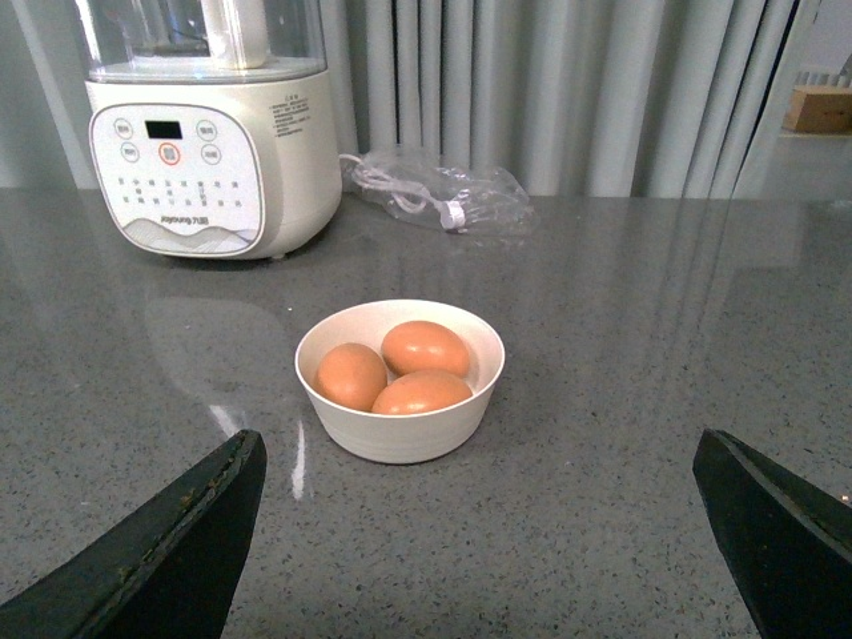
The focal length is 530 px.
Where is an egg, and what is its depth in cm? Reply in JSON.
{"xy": [424, 392], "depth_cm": 27.5}
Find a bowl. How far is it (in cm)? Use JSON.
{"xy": [427, 435], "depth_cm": 26.8}
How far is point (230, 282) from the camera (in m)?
0.49
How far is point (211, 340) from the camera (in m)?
0.40
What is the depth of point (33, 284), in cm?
49.0
